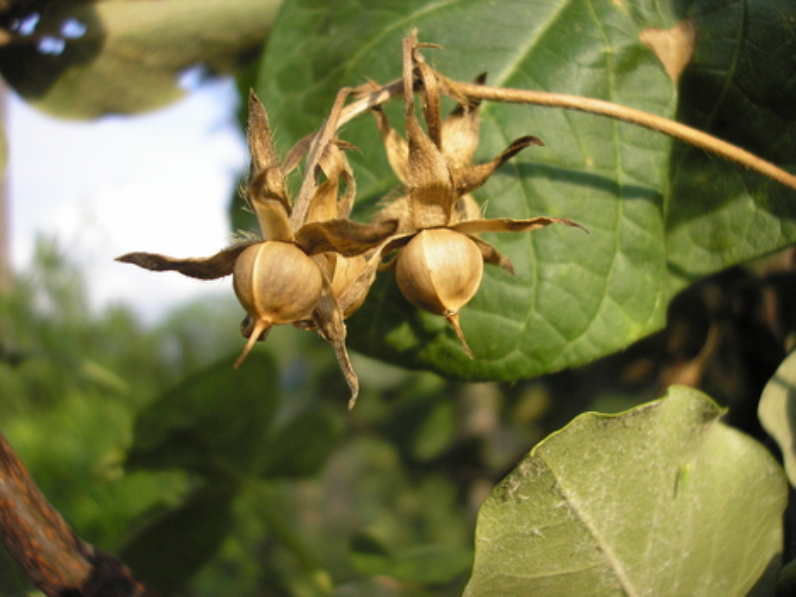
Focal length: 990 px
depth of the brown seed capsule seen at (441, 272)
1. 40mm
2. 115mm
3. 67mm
2
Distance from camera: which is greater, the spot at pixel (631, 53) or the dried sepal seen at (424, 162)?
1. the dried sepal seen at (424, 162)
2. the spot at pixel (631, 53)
2
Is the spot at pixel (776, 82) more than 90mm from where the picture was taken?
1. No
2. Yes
2
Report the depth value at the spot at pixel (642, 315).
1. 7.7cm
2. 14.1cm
2
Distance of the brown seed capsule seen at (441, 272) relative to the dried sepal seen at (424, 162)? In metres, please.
0.014m
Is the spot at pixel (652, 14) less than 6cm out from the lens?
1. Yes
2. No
2
